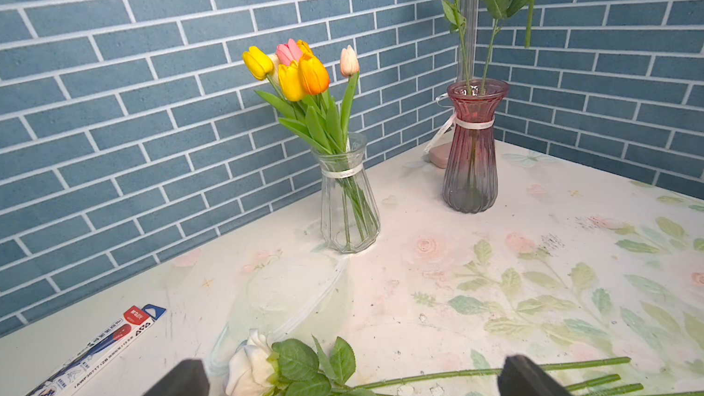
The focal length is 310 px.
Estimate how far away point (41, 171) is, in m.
0.48
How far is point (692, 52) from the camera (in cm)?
54.1
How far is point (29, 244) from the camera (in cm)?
49.6
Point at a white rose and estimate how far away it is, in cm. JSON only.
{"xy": [252, 372], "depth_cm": 32.6}
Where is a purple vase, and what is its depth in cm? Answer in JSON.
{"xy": [472, 177], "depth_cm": 57.8}
